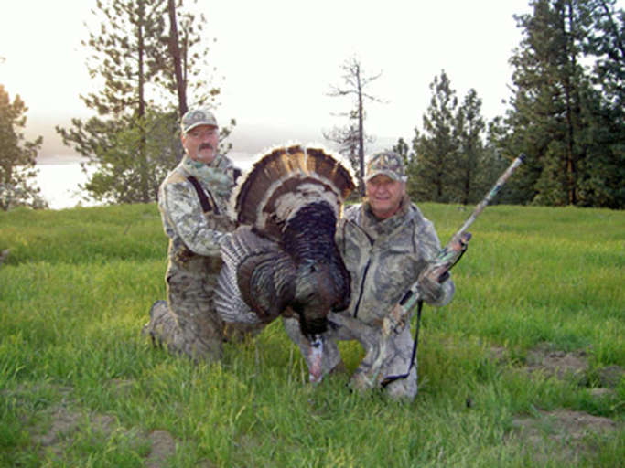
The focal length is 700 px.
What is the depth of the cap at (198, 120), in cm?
338.0
